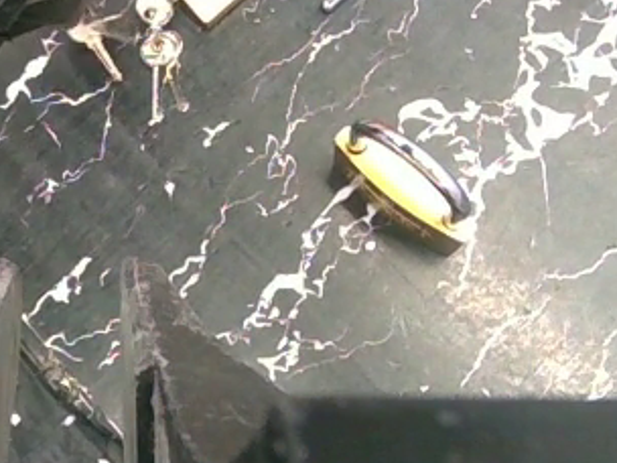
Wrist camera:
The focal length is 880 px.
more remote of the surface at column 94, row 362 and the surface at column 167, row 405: the surface at column 94, row 362
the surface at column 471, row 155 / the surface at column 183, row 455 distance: 14.6 in
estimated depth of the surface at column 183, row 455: 2.7 in
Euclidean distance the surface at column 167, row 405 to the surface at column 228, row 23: 14.9 in
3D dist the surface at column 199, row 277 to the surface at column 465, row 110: 5.7 in
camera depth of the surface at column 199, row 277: 16.6 in
